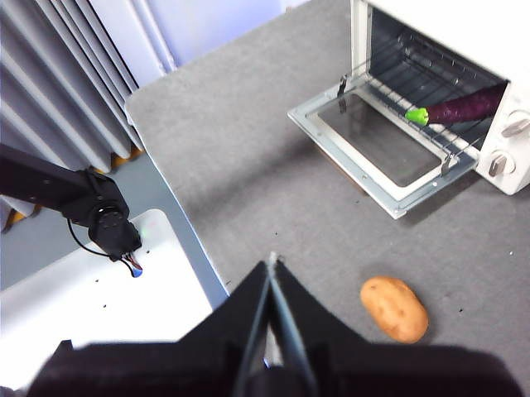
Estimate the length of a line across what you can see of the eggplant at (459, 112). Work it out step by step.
Physical size ≈ 3.5 cm
Endpoints: (455, 98), (462, 121)
Size in pixels = √((462 - 455)² + (121 - 98)²) = 24 px
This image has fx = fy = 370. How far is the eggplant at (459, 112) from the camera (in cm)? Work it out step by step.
Distance = focal length · physical size / size in pixels = 370 · 3.5 / 24 = 54.0 cm
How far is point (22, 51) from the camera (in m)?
1.296
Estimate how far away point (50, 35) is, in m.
1.290
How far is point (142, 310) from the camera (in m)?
0.575
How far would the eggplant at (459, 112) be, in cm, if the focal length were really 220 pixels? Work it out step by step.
Distance = focal length · physical size / size in pixels = 220 · 3.5 / 24 = 32.1 cm
